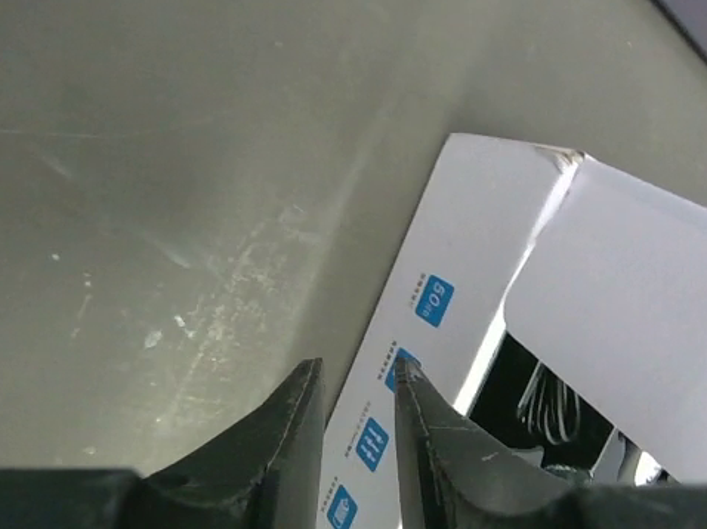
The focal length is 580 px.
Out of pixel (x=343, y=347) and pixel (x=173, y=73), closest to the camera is pixel (x=173, y=73).
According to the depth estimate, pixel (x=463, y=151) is two hundred eight millimetres from the camera.
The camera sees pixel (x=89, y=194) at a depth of one hundred sixty-seven millimetres.
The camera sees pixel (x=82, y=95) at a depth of one hundred fifty-nine millimetres.
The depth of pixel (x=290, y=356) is two hundred eighteen millimetres.
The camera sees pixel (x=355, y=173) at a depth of two hundred eight millimetres.
